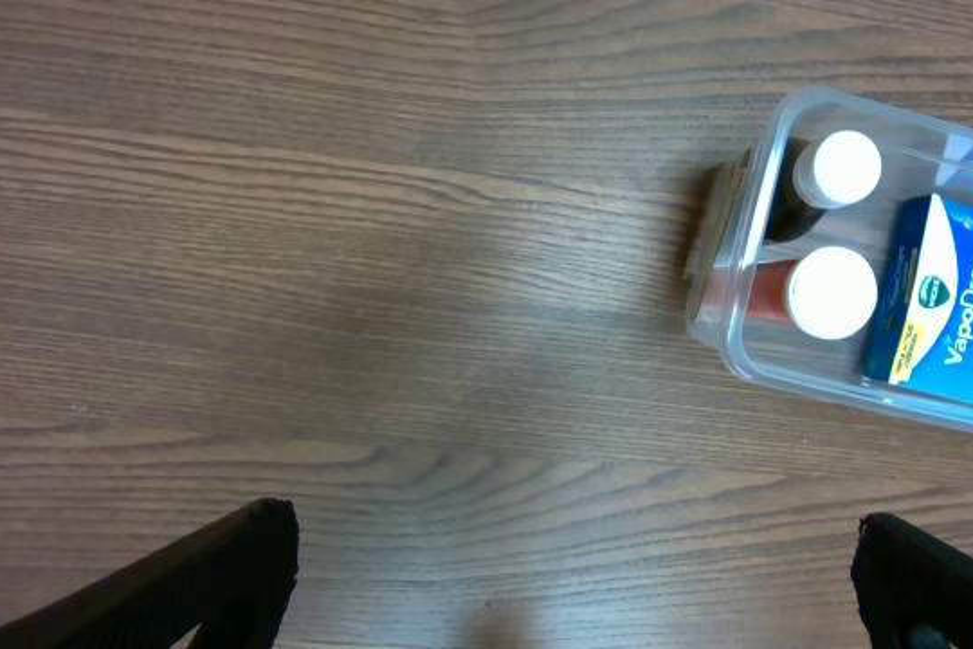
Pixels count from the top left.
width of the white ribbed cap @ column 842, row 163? 35 mm
